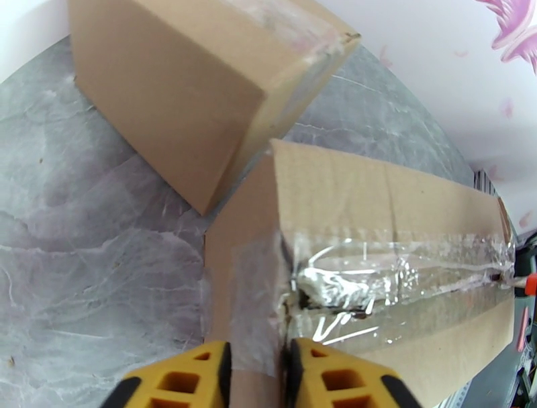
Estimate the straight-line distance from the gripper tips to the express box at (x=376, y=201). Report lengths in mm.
85 millimetres

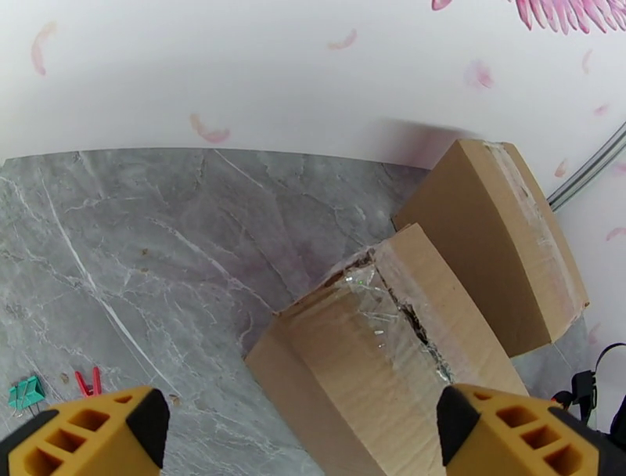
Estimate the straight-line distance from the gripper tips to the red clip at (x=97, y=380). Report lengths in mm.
280 millimetres

